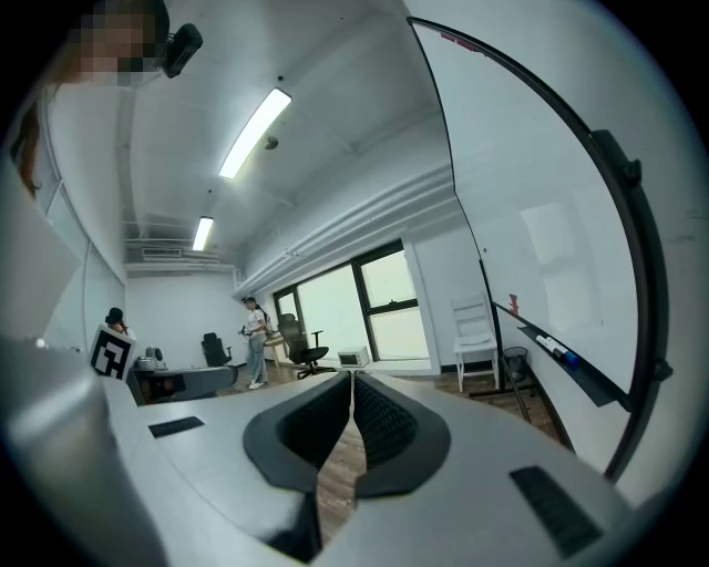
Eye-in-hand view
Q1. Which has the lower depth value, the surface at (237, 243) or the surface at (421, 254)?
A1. surface at (421, 254)

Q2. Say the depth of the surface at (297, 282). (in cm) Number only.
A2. 366

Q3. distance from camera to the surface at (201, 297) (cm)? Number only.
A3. 347

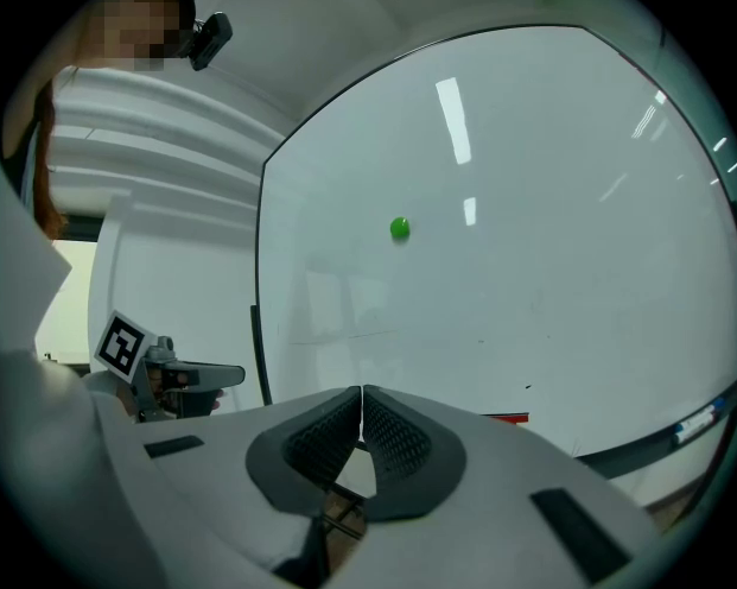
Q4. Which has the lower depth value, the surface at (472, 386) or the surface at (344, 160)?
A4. surface at (472, 386)

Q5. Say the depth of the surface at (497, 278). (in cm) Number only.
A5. 19

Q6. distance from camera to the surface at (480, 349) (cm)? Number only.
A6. 19

